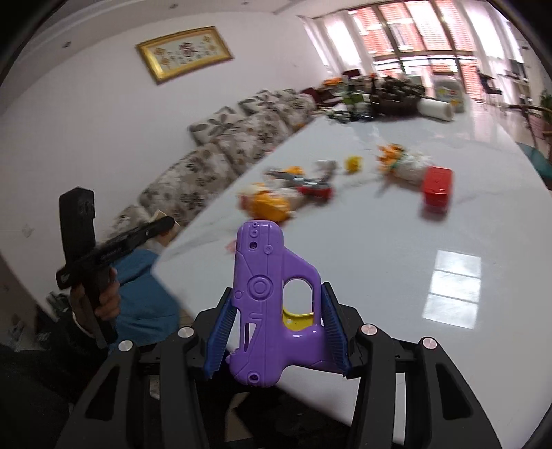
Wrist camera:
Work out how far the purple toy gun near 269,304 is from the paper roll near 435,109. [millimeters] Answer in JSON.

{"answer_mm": 691}

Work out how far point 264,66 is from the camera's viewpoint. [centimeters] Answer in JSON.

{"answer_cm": 209.1}

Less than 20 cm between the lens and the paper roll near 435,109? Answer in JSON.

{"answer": false}

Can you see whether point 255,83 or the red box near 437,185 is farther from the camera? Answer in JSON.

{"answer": "point 255,83"}

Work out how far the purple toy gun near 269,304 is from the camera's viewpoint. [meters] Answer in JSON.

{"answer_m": 0.098}

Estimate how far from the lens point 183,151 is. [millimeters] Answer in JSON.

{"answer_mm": 1610}

